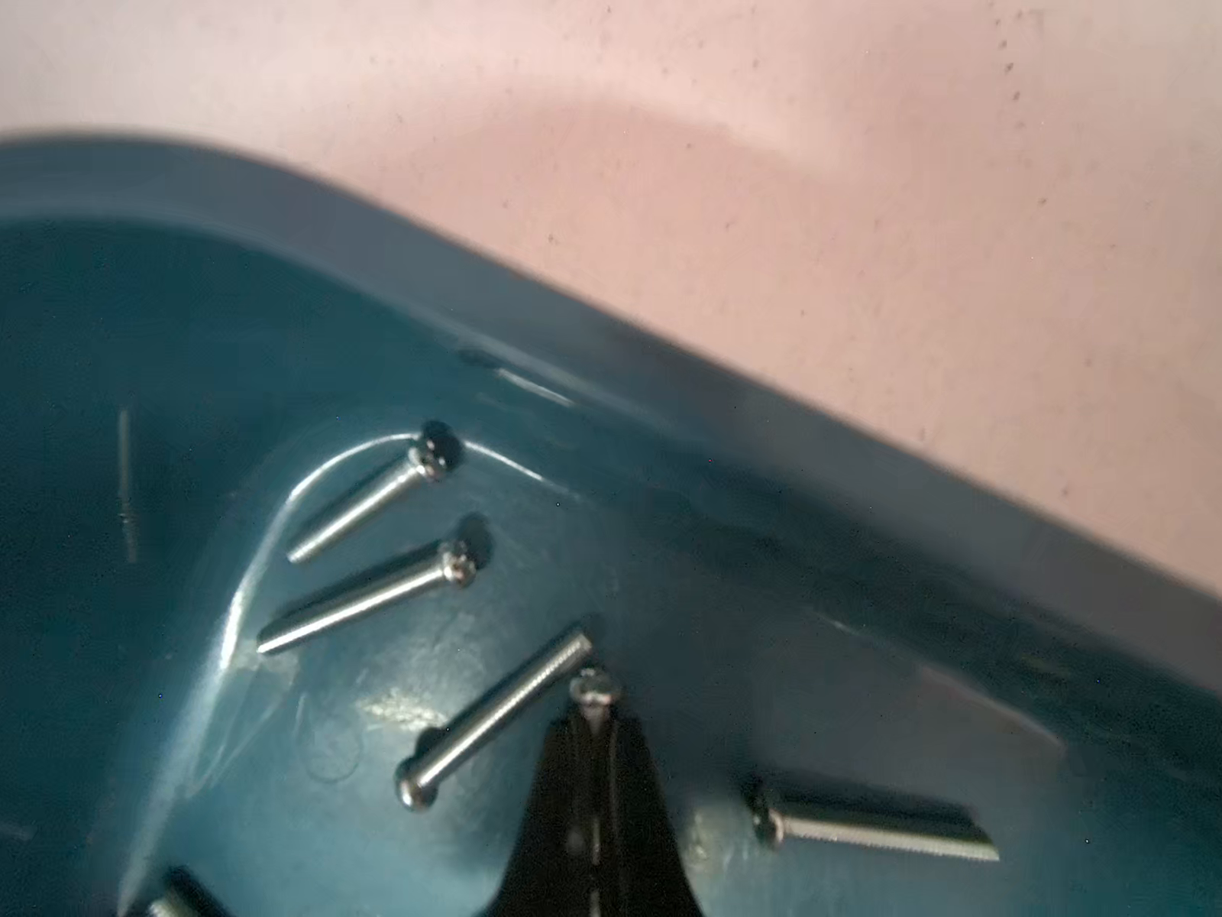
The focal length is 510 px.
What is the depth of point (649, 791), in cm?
7.4
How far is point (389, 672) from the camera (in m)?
0.098
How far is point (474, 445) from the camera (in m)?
0.095
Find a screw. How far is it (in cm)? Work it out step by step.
Location: (433, 766)
Opposite edges: (401, 798), (581, 629)
Size in pixels = sqrt((581 - 401)^2 + (798 - 629)^2) = 247 px
Actual size ≈ 4.6 cm
Depth = focal length * actual size / size in pixels = 510 * 4.6 / 247 = 9.5 cm
